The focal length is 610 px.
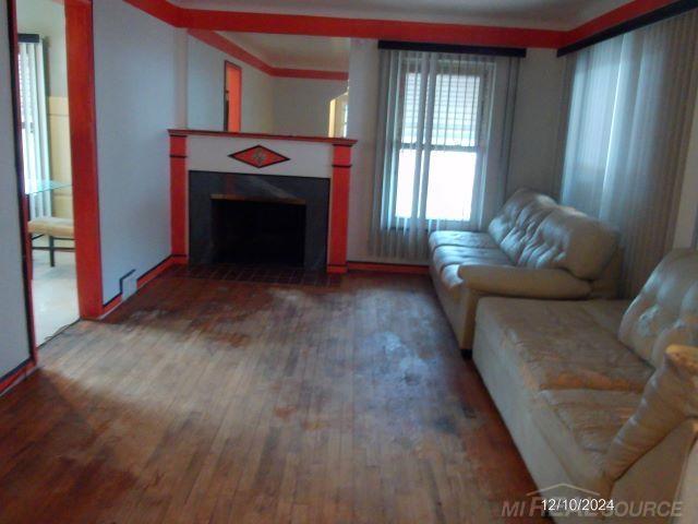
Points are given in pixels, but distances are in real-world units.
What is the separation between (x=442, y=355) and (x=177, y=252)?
111 inches

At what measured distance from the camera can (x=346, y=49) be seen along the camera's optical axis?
23.7ft

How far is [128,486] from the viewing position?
2199mm

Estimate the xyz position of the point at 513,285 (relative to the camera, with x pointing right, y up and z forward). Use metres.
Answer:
(0.92, -0.13, 3.40)

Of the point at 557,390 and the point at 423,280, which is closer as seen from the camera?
the point at 557,390

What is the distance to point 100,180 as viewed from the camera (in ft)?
12.5

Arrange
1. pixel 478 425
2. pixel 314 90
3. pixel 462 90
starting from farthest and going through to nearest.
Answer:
pixel 314 90
pixel 462 90
pixel 478 425

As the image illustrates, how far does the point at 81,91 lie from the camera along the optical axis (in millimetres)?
3562

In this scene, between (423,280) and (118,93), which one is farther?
(423,280)

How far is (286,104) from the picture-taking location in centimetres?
946

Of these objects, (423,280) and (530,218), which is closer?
(530,218)

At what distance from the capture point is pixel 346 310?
439 centimetres

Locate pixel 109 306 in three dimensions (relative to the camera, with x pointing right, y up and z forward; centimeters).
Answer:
(-159, -29, 403)

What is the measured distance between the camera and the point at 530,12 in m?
4.82

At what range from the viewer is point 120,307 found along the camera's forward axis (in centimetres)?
416

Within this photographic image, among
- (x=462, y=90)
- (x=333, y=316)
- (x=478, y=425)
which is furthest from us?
(x=462, y=90)

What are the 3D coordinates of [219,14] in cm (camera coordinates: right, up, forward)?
(-109, 208, 511)

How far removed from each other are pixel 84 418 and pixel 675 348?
232cm

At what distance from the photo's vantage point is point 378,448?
2.55 m

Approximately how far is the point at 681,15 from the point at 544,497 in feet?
8.64

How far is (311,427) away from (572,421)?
116 centimetres

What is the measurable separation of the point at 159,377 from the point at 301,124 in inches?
272

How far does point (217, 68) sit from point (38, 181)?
2167 millimetres
